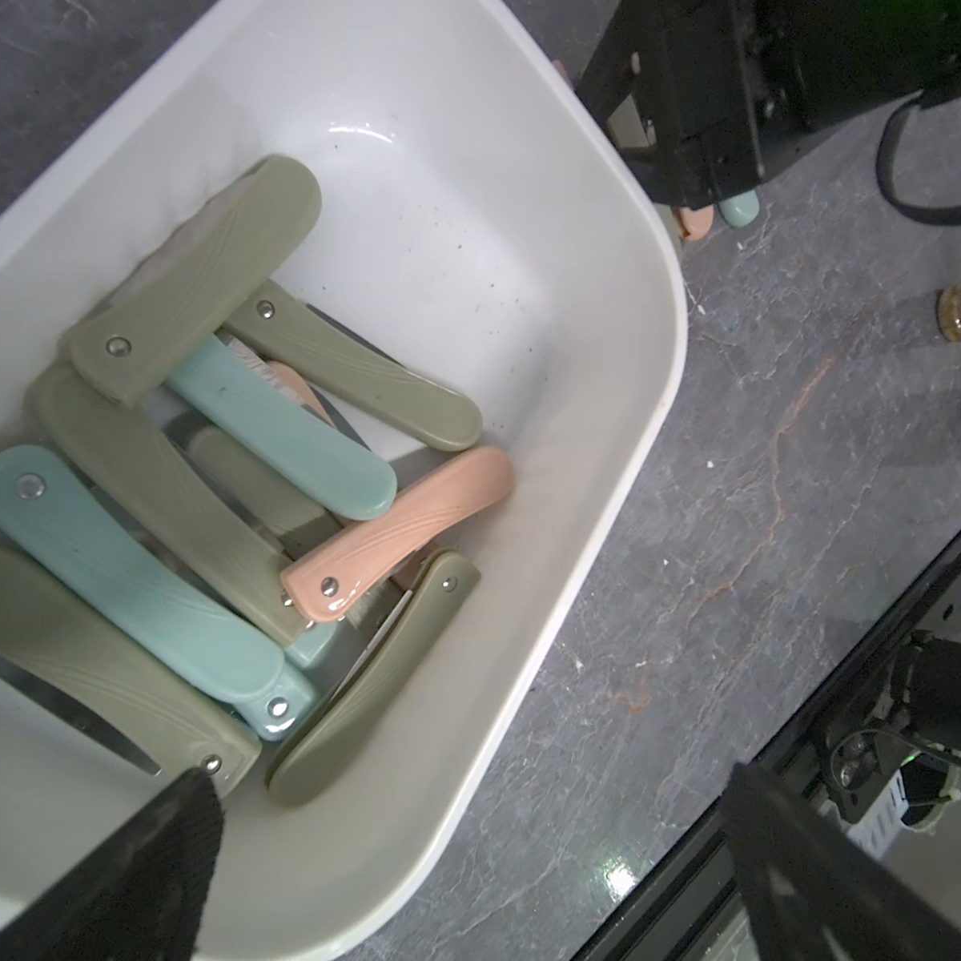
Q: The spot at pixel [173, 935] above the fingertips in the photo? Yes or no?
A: No
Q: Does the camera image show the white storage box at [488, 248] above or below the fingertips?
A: Above
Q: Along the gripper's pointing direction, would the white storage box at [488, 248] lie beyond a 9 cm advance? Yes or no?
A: Yes
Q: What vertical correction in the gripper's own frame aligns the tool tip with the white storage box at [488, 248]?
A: 6.9 cm up
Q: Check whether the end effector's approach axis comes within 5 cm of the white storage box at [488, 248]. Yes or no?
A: No
